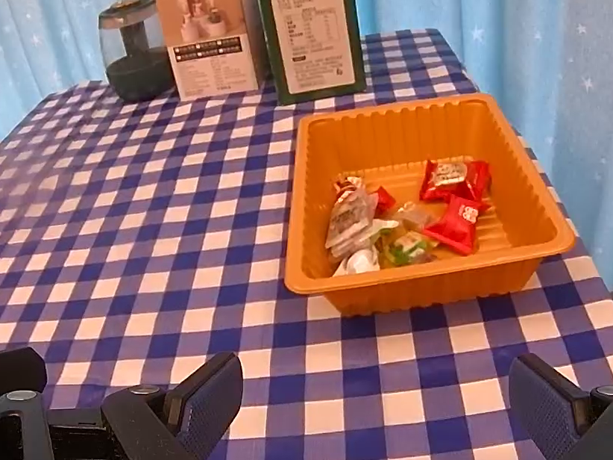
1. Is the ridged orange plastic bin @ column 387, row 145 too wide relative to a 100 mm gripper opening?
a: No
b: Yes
b: Yes
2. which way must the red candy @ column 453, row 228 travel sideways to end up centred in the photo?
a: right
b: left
b: left
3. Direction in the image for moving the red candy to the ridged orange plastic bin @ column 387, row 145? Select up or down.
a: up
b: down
a: up
